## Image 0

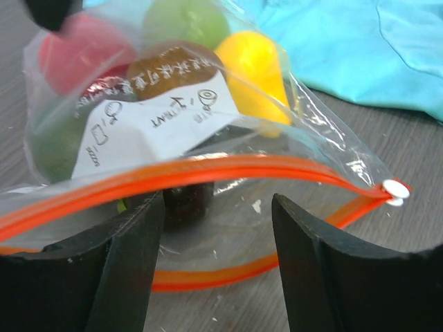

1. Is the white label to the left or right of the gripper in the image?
Left
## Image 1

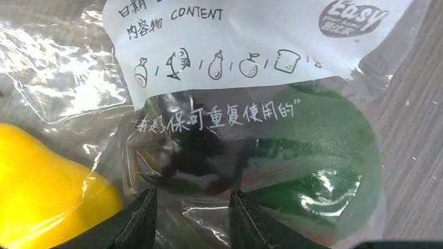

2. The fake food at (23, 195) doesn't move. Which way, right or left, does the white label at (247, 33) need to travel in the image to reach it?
Left
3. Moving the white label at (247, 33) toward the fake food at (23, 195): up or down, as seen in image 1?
Down
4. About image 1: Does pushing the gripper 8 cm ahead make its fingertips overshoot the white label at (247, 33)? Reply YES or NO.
YES
